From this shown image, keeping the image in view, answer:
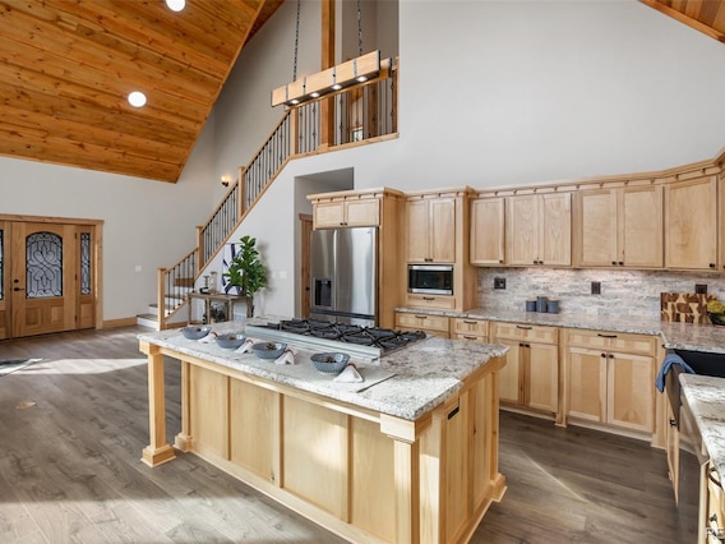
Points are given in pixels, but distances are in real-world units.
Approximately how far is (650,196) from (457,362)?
2543mm

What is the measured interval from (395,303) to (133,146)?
6.33m

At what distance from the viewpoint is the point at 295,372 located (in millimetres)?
1960

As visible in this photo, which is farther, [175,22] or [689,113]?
[175,22]

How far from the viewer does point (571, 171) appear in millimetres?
4037

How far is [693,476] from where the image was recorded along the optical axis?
1.45m

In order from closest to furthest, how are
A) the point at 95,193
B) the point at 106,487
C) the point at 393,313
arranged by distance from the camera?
the point at 106,487, the point at 393,313, the point at 95,193

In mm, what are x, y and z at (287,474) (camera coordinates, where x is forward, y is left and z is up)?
(2347, 439, -1199)

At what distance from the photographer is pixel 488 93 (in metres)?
4.53

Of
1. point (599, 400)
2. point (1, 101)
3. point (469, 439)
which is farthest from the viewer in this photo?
point (1, 101)

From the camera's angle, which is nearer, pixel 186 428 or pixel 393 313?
pixel 186 428

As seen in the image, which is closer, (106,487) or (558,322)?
(106,487)

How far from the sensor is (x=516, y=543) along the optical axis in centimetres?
201

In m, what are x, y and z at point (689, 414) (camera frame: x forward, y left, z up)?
(1.50, -1.30, -0.56)

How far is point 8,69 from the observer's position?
573cm

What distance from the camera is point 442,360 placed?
2116 mm

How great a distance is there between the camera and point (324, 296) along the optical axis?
4872mm

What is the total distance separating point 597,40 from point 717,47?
99 centimetres

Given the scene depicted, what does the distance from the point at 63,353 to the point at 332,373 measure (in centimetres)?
614

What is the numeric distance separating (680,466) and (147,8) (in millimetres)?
7757

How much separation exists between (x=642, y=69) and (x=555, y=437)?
350 centimetres

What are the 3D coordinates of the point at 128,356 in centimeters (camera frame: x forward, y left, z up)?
(590, 342, -124)

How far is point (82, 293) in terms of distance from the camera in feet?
25.8
